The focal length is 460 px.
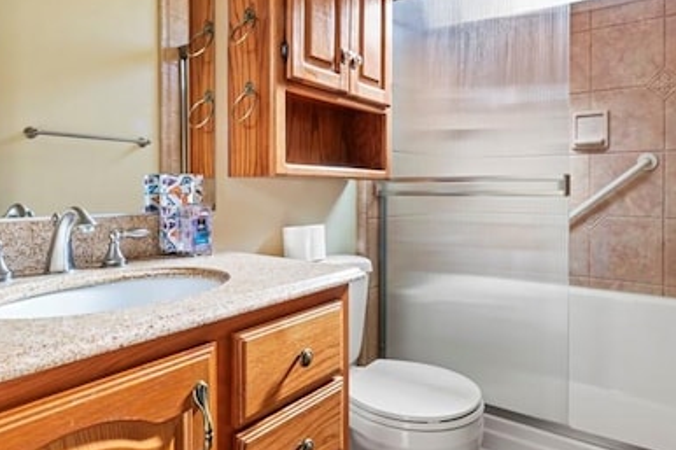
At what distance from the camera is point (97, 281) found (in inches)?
39.9

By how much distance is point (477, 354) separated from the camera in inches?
72.3

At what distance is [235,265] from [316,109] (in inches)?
30.9

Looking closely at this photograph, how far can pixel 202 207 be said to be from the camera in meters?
1.31

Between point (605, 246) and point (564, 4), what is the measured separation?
124 centimetres

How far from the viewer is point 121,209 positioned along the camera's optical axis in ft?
3.99

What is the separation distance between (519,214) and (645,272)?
0.96m

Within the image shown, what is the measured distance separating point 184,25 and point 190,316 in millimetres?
935

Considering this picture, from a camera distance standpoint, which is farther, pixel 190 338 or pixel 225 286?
pixel 225 286

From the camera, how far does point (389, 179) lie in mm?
1937

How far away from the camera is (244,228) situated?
59.1 inches

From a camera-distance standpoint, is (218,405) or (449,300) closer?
(218,405)

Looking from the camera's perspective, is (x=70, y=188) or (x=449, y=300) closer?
(x=70, y=188)

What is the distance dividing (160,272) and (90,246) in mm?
195

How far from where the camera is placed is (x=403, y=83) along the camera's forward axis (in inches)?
76.6

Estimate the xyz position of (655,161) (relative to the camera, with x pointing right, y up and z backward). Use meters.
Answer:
(1.52, 0.30, -2.05)

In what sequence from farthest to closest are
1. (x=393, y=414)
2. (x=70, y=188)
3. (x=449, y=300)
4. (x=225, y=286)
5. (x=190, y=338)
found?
(x=449, y=300) → (x=393, y=414) → (x=70, y=188) → (x=225, y=286) → (x=190, y=338)

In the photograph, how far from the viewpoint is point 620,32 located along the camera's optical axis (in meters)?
2.11

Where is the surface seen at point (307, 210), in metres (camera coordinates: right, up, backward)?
(-0.11, 0.06, -1.73)

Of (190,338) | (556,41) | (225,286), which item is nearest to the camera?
(190,338)

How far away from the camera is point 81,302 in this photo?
38.9 inches

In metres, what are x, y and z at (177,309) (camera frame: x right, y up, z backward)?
(-0.25, -0.13, -0.74)

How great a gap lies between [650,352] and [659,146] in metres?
0.95
